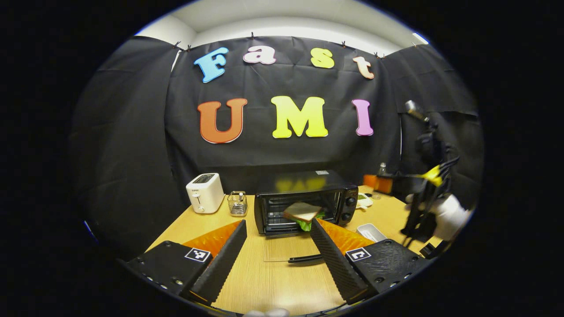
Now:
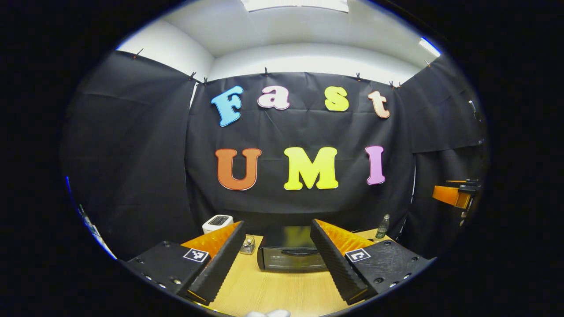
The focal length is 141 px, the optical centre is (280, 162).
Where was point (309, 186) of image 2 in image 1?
[298, 133]
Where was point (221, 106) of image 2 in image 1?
[205, 65]
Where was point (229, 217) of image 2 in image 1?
[215, 174]
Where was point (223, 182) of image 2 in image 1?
[206, 136]
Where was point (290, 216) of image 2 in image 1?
[280, 167]
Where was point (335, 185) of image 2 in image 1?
[325, 133]
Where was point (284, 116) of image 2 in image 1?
[271, 69]
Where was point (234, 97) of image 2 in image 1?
[219, 56]
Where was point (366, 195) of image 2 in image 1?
[356, 147]
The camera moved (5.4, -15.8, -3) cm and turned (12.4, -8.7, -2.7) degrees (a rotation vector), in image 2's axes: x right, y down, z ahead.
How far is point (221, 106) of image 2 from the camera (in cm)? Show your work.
Match in image 1: (205, 65)
Lens distortion: too large to triangulate
Depth: about 85.7 cm
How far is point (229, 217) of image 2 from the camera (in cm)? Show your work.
Match in image 1: (215, 174)
Lens distortion: too large to triangulate
Depth: about 68.8 cm
